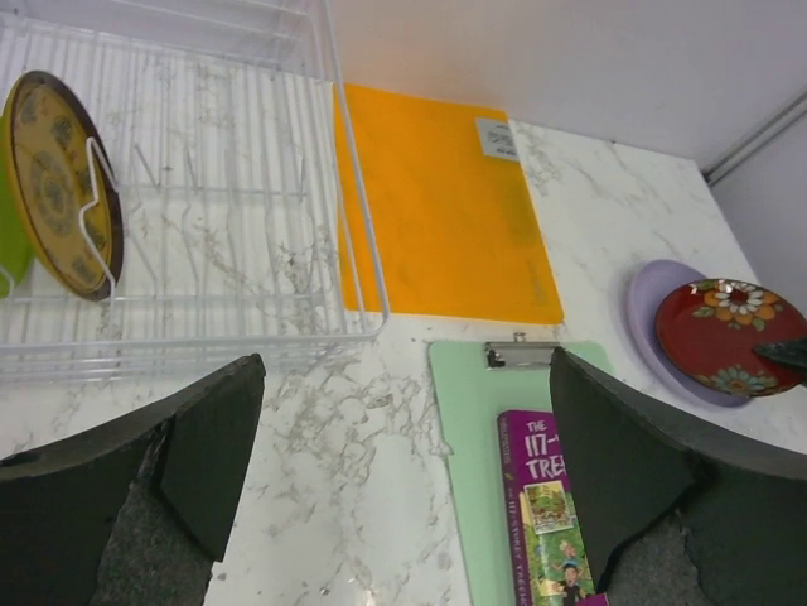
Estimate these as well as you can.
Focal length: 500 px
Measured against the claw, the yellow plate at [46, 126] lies left.
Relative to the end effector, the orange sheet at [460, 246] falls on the right.
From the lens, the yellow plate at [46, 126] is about 13.0in away.
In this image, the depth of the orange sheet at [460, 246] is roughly 21.3in.
